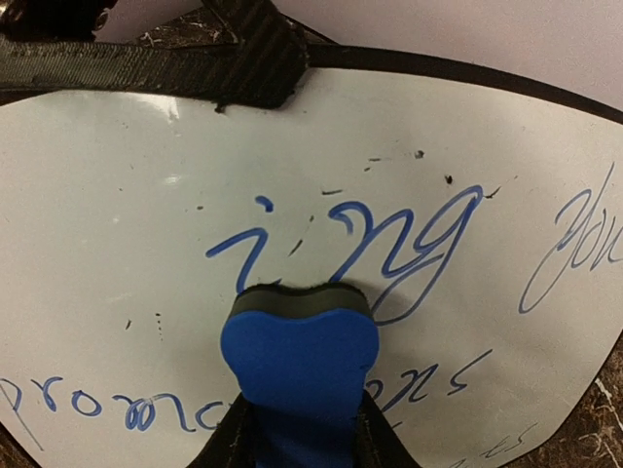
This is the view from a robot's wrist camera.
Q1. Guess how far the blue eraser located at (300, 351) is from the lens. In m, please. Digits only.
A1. 0.075

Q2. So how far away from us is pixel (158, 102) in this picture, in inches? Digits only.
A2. 2.7

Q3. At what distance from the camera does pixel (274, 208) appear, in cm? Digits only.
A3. 8.4

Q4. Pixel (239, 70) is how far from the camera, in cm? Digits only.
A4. 6.2

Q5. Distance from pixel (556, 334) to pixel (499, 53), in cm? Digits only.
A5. 34.9

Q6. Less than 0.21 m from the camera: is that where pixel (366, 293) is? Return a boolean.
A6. true

